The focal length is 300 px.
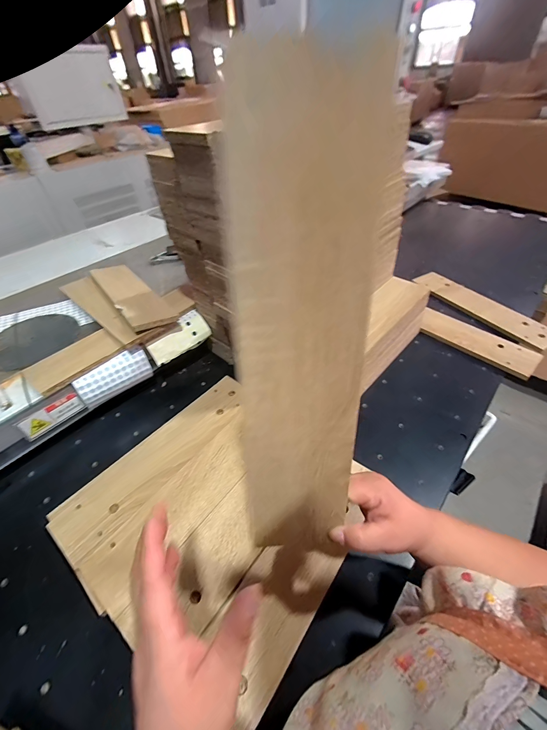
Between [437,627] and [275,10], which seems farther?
[275,10]

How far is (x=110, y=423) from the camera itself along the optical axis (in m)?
0.614

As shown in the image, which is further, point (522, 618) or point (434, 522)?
point (434, 522)

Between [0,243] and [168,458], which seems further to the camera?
[0,243]

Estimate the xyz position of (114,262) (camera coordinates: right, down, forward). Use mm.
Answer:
(-499, -321, 955)

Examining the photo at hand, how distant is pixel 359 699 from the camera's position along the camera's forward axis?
20.5 centimetres

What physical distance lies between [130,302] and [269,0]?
878 mm

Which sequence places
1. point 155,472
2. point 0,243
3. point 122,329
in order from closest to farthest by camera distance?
1. point 155,472
2. point 122,329
3. point 0,243

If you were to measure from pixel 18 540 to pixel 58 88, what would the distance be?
262.7 centimetres

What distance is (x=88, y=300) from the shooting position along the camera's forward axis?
68.9cm

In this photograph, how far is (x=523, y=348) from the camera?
0.680 meters

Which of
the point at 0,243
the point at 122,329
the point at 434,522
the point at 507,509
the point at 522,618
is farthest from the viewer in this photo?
the point at 0,243

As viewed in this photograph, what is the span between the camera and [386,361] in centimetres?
64.9

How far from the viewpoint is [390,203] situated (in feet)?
1.914

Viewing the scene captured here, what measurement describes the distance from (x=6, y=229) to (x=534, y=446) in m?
3.131

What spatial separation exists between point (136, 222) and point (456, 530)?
1130 millimetres

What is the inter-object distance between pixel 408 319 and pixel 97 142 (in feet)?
8.659

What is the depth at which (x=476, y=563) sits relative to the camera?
296 millimetres

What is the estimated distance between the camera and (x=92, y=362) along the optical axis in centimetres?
56.2

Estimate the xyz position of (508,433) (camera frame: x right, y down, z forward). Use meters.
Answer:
(1.209, 0.353, 1.566)

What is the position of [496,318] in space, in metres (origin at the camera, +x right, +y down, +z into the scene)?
(0.551, -0.114, 0.753)

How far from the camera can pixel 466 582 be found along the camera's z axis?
0.246m

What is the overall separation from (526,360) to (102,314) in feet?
2.970
